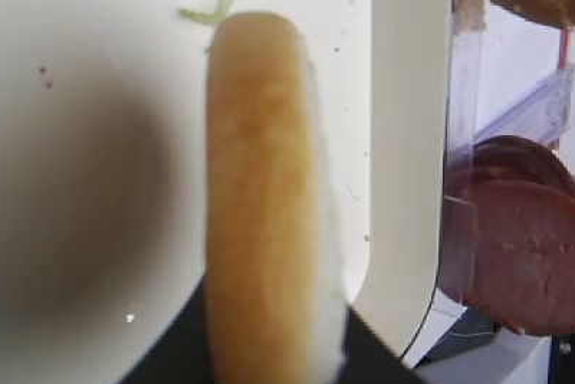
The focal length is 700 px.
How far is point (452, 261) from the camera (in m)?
0.265
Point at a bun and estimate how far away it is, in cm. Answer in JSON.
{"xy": [275, 285], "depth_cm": 7.5}
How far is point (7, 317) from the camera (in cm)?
14.9
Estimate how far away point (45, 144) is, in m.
0.145
